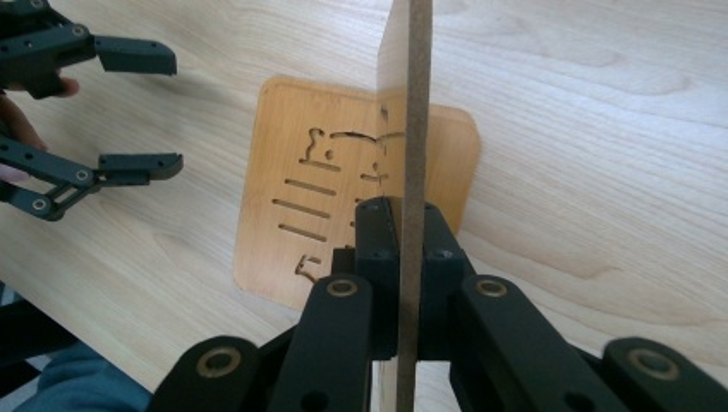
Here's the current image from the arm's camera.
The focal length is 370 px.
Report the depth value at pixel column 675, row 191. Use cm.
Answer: 18.4 cm
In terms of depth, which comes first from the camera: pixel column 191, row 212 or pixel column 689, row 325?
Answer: Pixel column 689, row 325
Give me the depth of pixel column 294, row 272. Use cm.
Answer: 24.5 cm
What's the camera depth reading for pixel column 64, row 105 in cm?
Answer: 30.3 cm
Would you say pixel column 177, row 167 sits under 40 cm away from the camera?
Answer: Yes
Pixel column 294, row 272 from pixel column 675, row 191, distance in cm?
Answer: 21.6 cm
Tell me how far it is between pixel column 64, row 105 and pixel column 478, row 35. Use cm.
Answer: 32.4 cm
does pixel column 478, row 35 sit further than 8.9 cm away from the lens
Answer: Yes
